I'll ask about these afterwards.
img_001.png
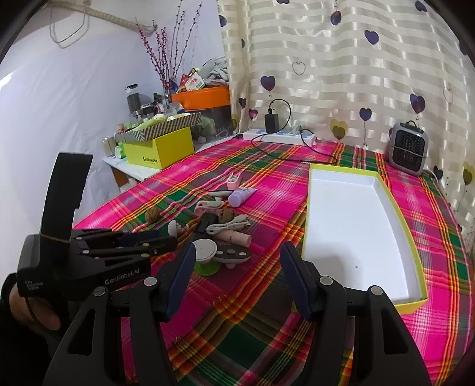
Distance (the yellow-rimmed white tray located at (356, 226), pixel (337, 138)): 437 millimeters
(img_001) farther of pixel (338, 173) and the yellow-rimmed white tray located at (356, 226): pixel (338, 173)
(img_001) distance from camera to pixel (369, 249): 187 millimeters
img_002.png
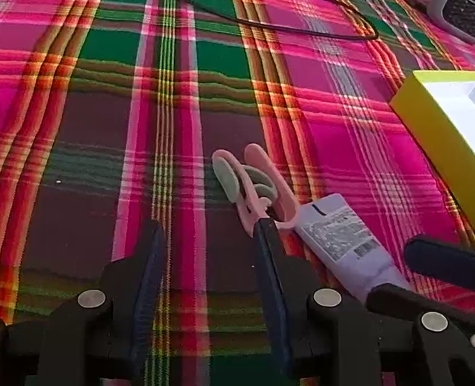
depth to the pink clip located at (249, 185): 156 millimeters
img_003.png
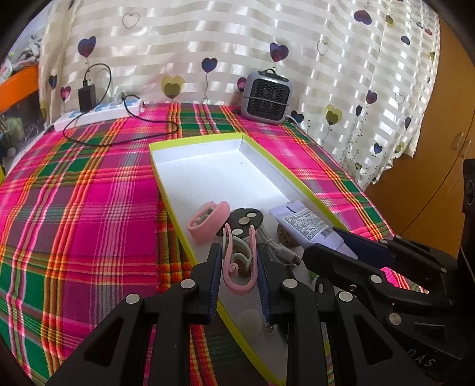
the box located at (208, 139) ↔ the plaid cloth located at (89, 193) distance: 181 millimeters
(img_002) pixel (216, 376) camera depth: 126 millimeters
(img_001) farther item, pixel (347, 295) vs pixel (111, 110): pixel (111, 110)
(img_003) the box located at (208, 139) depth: 254 millimeters
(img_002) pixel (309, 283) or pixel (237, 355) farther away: pixel (237, 355)
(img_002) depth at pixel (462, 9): 387 millimeters
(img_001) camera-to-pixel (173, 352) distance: 121 millimeters
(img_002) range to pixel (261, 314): 145 millimeters
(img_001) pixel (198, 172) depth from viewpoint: 441 millimeters
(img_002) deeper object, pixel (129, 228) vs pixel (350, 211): pixel (350, 211)
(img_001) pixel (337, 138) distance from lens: 540 millimeters
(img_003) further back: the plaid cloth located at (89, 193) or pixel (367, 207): pixel (367, 207)
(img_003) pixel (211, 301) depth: 73 millimeters
